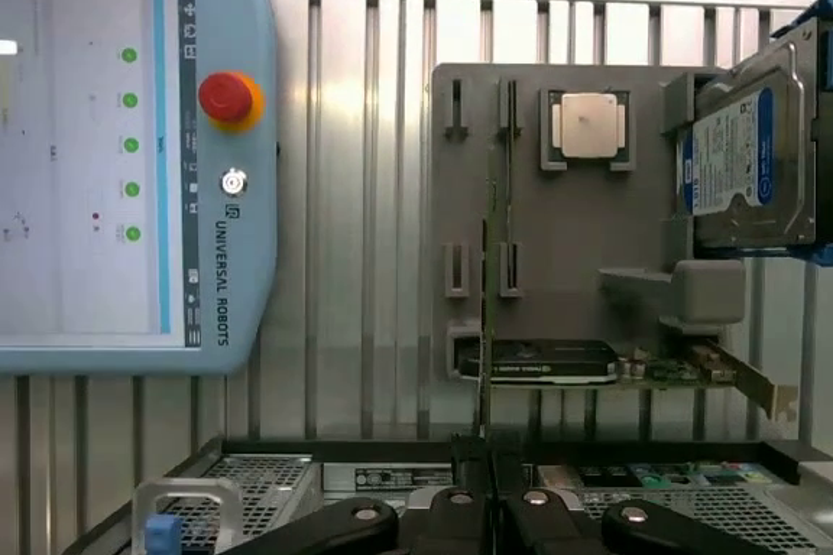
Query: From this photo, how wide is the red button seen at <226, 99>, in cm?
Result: 3.0 centimetres
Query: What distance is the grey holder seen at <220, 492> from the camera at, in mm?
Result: 265 millimetres
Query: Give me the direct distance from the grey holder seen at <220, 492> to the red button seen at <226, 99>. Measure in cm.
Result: 21.9 centimetres
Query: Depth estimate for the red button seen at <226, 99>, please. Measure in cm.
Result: 33.5 centimetres
